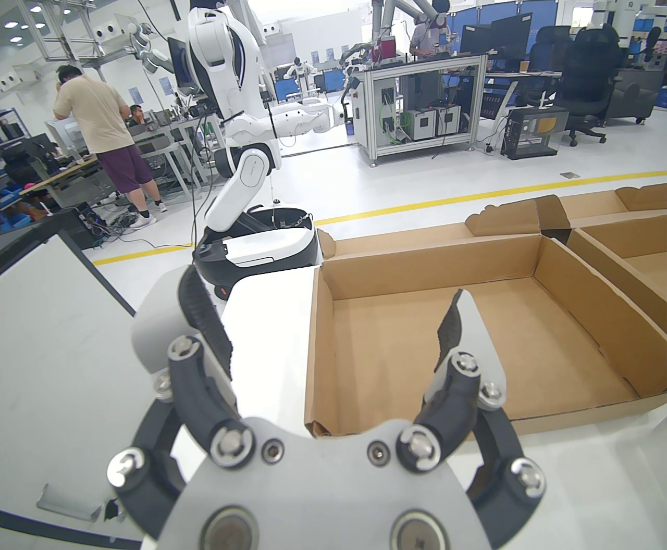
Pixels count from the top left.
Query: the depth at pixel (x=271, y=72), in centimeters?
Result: roughly 439.3 centimeters
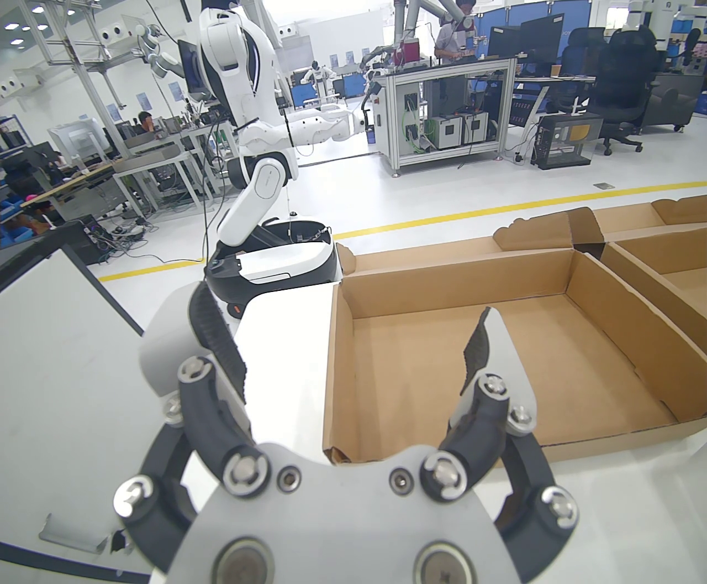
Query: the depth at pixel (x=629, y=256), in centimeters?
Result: roughly 29.3 centimeters
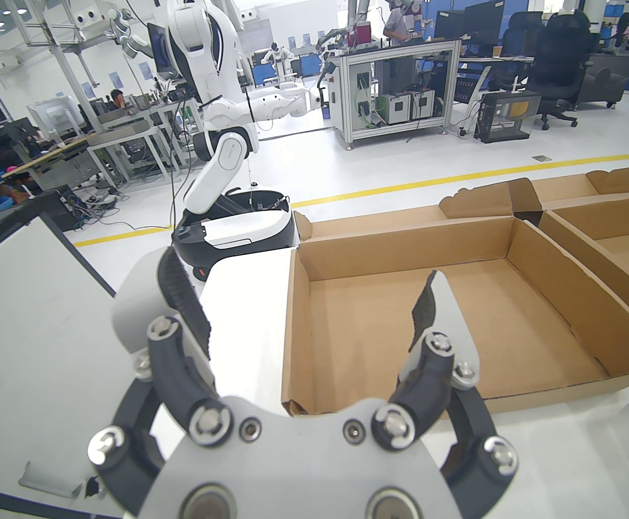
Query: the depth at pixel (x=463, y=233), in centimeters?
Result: roughly 35.9 centimeters
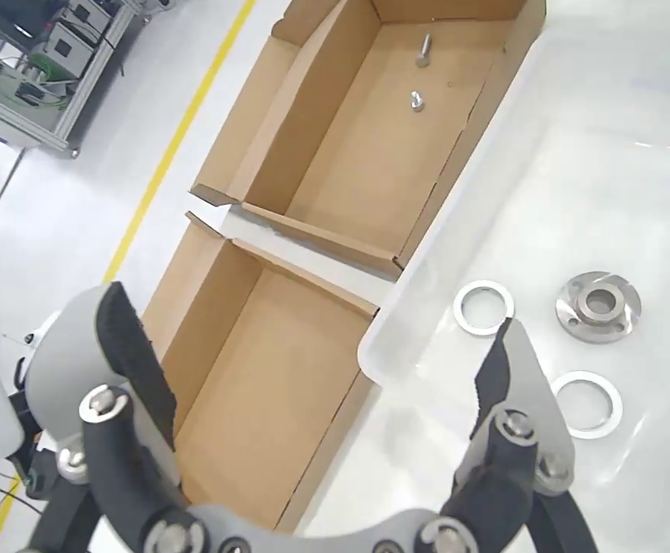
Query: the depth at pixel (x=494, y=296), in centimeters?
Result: roughly 33.1 centimeters
